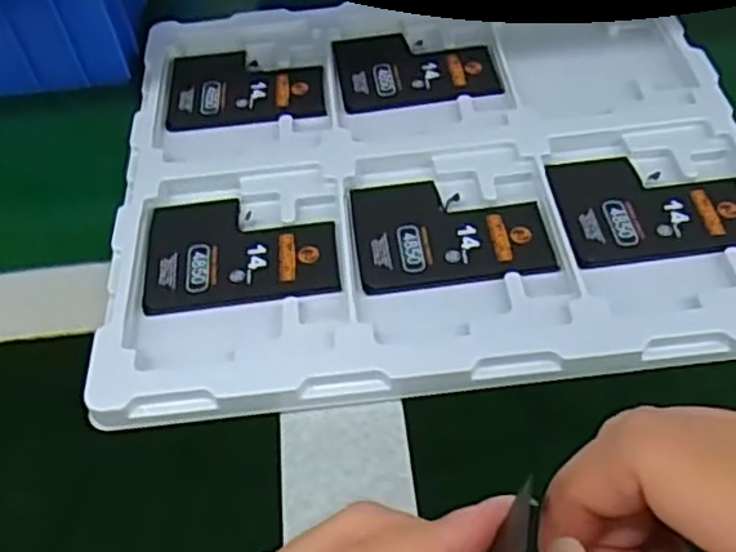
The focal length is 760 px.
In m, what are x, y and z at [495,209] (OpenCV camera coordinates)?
(0.064, -0.033, 0.378)

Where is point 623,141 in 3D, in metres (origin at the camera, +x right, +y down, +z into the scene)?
(0.136, -0.072, 0.400)

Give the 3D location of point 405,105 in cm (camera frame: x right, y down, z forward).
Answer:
(2.2, -9.9, 43.8)

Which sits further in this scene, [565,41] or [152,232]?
[565,41]

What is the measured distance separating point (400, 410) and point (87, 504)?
13.3cm

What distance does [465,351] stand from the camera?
0.315 metres

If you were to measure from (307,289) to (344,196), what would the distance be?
0.196 ft

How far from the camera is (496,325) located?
326 millimetres

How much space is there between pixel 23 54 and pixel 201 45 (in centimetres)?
10.5

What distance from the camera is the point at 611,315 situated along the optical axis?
322 mm

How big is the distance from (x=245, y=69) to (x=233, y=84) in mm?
18

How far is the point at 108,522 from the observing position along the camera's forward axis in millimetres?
305

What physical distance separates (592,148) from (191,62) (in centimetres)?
25.0

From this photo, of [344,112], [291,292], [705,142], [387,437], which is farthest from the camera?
[344,112]

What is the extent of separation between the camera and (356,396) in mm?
312

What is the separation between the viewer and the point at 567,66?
1.462ft

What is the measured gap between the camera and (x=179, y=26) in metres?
0.494

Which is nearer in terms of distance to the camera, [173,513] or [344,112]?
[173,513]

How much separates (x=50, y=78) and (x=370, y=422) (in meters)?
0.309

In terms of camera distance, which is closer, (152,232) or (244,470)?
(244,470)

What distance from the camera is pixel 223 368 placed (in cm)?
32.2

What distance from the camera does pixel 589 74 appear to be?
44.0 cm

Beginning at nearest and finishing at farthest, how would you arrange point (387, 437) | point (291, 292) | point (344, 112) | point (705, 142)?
1. point (387, 437)
2. point (291, 292)
3. point (705, 142)
4. point (344, 112)
